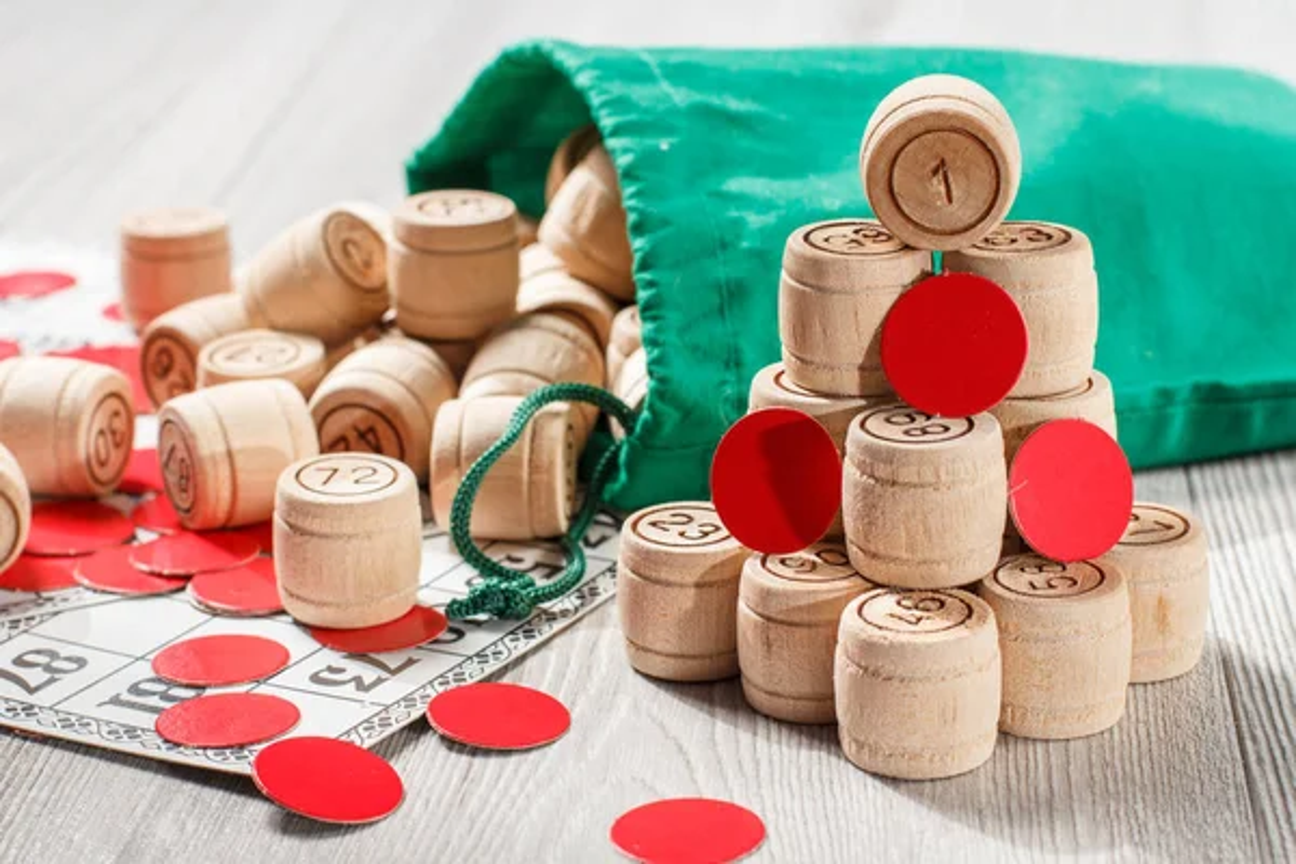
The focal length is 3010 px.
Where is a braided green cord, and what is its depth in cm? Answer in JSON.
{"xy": [461, 513], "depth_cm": 51.4}
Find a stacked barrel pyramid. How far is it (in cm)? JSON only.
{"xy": [929, 478], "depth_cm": 44.3}
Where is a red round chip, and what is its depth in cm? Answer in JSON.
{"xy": [329, 780], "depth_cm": 44.3}
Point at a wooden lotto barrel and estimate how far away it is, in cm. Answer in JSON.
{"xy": [916, 683], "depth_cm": 43.9}
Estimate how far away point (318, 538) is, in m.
0.49
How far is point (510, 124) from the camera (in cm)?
62.6
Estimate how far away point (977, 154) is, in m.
0.45
